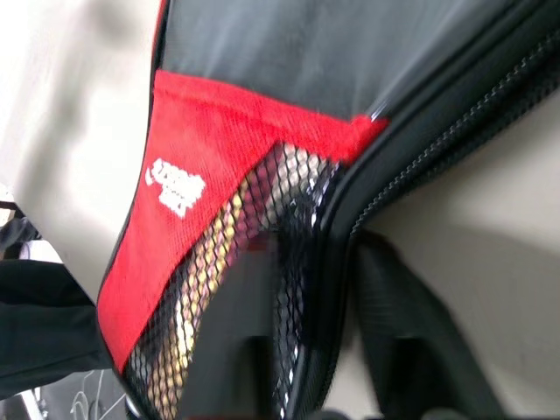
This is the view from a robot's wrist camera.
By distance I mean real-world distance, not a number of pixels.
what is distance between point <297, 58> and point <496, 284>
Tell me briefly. The estimated distance from point <496, 284> to point <297, 58> is 79 mm.
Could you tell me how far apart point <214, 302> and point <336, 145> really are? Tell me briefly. Straight-line distance, point <214, 302> to point <336, 145>: 44 mm.
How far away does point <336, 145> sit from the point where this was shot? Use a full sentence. Relative to the camera, point <336, 145> sits at a depth of 80 mm.
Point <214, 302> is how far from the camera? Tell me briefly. In camera coordinates, point <214, 302> has a depth of 71 mm.
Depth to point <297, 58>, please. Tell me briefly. The z-distance from the camera to point <297, 58> is 99 mm.
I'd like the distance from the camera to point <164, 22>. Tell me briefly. Along the camera's viewing axis, point <164, 22> is 146 mm out.
